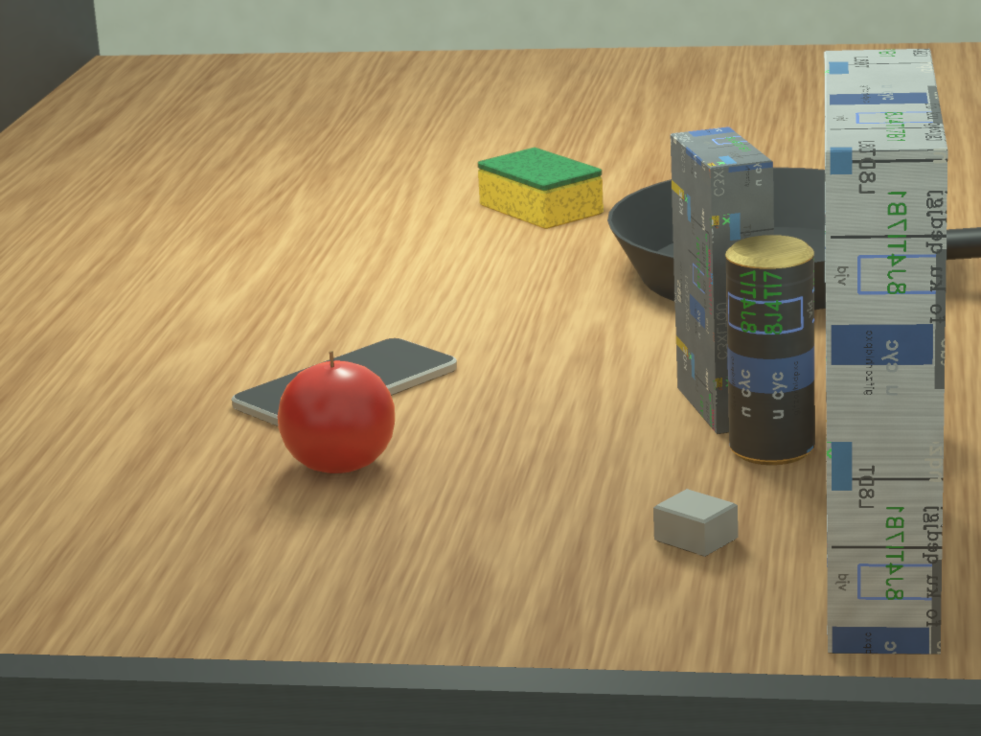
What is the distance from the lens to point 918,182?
1.167 meters

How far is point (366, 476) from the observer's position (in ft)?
4.963

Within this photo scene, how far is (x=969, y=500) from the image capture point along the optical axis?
143.2 cm

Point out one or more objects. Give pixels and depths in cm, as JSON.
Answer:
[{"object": "sponge", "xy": [540, 187], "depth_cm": 194.7}]

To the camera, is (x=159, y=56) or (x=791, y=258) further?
(x=159, y=56)

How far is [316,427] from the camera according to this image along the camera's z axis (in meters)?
1.483

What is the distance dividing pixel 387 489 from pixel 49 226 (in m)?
0.656

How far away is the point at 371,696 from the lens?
0.977 metres

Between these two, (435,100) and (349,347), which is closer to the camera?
(349,347)

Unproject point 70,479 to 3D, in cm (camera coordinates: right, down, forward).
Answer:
(-26.5, 7.0, 153.4)

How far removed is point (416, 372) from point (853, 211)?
53.4cm

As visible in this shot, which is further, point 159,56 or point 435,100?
point 159,56

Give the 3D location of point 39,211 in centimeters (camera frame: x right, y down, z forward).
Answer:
(-38.6, -13.4, 208.2)

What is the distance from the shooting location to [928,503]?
1227mm

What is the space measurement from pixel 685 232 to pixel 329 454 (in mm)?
271

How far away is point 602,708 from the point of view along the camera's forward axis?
3.159 ft

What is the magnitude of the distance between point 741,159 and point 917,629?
0.363m

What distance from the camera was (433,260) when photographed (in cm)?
190.2
